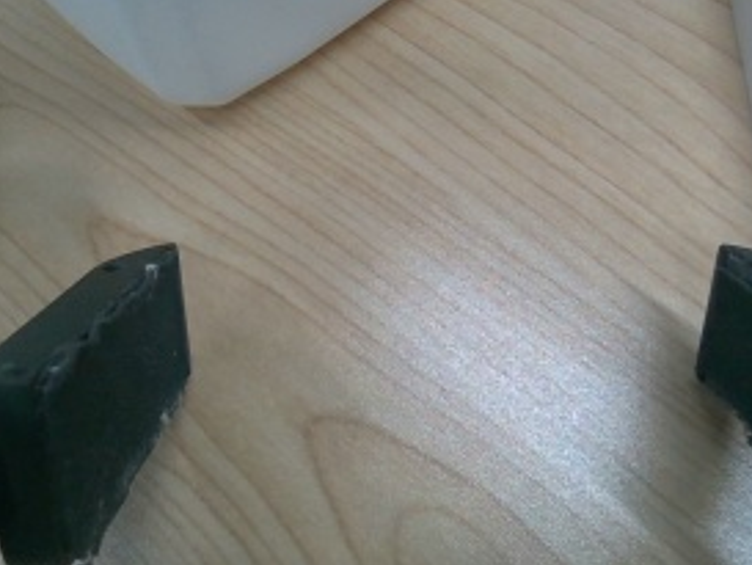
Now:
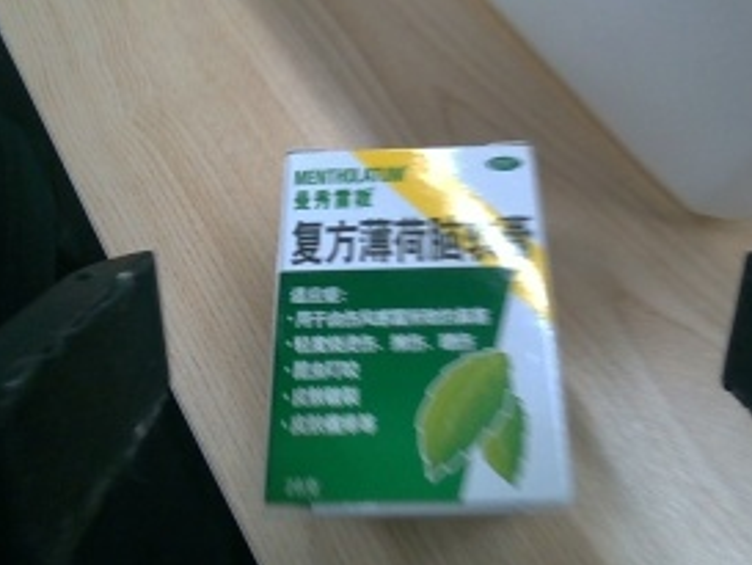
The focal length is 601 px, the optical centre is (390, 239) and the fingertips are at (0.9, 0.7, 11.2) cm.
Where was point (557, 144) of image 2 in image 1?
[44, 67]
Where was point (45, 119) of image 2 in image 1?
out of view
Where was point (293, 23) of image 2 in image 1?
out of view
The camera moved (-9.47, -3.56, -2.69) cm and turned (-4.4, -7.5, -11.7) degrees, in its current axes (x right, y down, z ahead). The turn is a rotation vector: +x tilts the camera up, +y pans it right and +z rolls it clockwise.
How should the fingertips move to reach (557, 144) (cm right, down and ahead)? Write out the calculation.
Match in image 1: (44, 67)
Lens distortion: small
Without the rotation = (44, 67) rotated by (4.4, 7.5, 11.7) degrees = (178, -29)
Parallax in x = 178 − 557 = -379 px
Pixels from centre = 178 − 390 = -212 px
Depth = (focal length × move right − pixels from centre × move ahead) / parallax = (601 × (-9.47) − (-212) × (-2.69)) / (-379) = (-5691.47 − 570.28) / (-379) = -6261.75 / (-379) = 16.5 cm
Right of the camera = (x − centre x) × depth / focal length = (557 − 390) × 16.5 / 601 = 4.6 cm
Down from the camera = (y − centre y) × depth / focal length = (144 − 239) × 16.5 / 601 = -2.6 cm
From the fingertips = (right, down, depth) − fingertips = (4.6, -2.6, 16.5) − (0.9, 0.7, 11.2) = (3.7, -3.3, 5.3) cm
Between the fingers? no
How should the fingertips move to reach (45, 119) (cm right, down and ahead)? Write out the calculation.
Match in image 1: out of view, so can't triangulate
Estimated depth ≈ 17.7 cm
Right of the camera = (x − centre x) × depth / focal length = (45 − 390) × 17.7 / 601 = -10.2 cm
Down from the camera = (y − centre y) × depth / focal length = (119 − 239) × 17.7 / 601 = -3.5 cm
From the fingertips = (right, down, depth) − fingertips = (-10.2, -3.5, 17.7) − (0.9, 0.7, 11.2) = (-11.1, -4.2, 6.5) cm
Between the fingers? no
